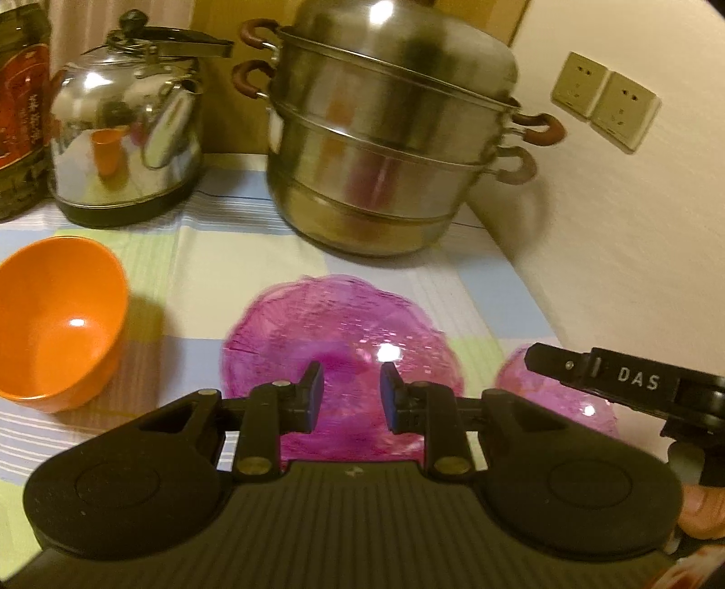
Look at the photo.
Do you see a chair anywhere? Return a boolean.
False
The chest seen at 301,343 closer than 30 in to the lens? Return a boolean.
Not found
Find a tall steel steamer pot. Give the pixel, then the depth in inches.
390,136, 11 in
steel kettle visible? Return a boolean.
True
